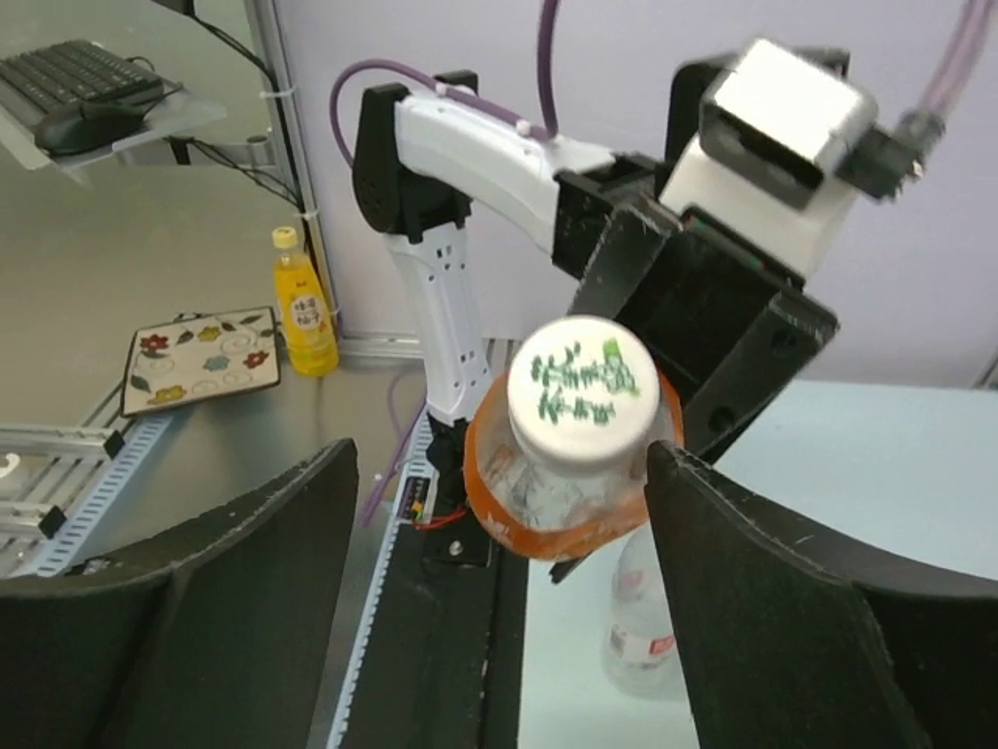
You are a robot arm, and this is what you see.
[request] 2 centimeters of clearance, enough for the white cap near 583,378? Return a boolean.
[reply] false
[request] Am I right that the yellow bottle is wider than 2.5 centimeters? Return a boolean.
[reply] true
[request] Give me the range from the camera to the yellow bottle. Report lengths in cm. Tell me briefly.
[reply] The depth of the yellow bottle is 84.7 centimeters.
[request] Give me the direct distance from the white cap near 583,378 to the yellow bottle near 309,336. Report lengths in cm. Use a full sentence.
[reply] The distance of the white cap near 583,378 from the yellow bottle near 309,336 is about 77.5 centimeters.
